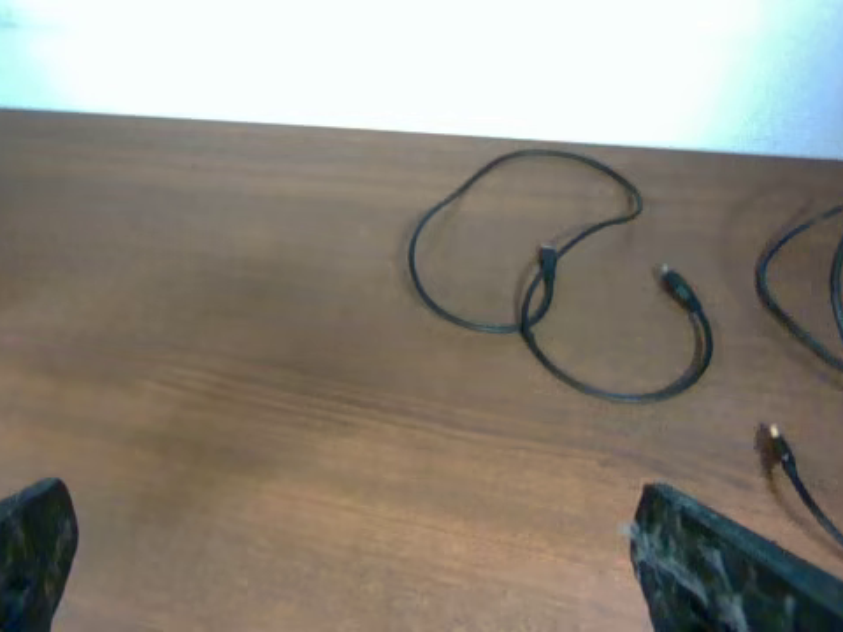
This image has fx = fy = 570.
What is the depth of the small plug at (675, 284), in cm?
49.1
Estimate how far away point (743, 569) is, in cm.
6.9
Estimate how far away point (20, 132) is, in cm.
79.8
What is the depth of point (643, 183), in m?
0.624
